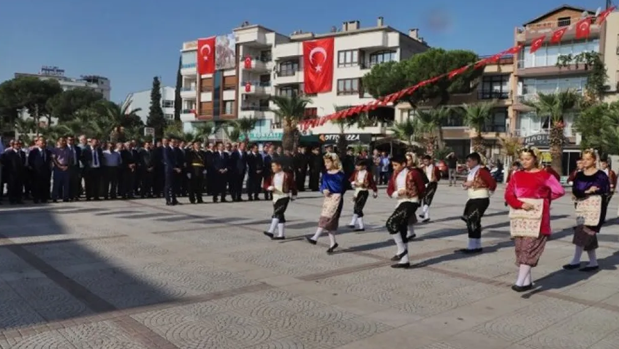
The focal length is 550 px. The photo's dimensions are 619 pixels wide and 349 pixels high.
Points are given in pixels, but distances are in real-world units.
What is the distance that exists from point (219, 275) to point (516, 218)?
149 inches

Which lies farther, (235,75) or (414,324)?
(235,75)

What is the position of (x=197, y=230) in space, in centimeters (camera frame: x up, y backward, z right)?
(-110, -1082, -222)

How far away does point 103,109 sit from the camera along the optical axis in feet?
205

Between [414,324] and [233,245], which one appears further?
[233,245]

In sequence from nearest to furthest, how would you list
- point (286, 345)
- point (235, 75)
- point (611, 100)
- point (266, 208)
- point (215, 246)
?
point (286, 345) < point (215, 246) < point (266, 208) < point (611, 100) < point (235, 75)

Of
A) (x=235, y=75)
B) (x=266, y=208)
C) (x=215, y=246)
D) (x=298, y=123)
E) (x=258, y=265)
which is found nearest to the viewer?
(x=258, y=265)

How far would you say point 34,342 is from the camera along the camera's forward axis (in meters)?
4.53

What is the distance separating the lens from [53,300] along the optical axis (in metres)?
5.75

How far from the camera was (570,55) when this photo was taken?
136 ft

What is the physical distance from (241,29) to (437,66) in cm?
2590

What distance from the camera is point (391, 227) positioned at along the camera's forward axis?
7.93 meters

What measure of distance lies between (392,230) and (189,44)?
63.7m

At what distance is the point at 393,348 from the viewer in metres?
4.60

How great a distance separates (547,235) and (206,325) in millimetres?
4136

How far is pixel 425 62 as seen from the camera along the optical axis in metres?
44.3

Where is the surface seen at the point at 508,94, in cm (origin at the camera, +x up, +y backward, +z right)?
(670, -4597, 1671)

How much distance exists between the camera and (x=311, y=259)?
827 cm

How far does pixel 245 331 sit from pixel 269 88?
56822mm

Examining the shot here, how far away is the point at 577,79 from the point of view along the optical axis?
4216 cm

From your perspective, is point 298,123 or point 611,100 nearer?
point 298,123

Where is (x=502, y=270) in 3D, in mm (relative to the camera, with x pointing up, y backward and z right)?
(-1382, -7840, 2769)

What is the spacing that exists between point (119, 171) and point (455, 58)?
110 feet
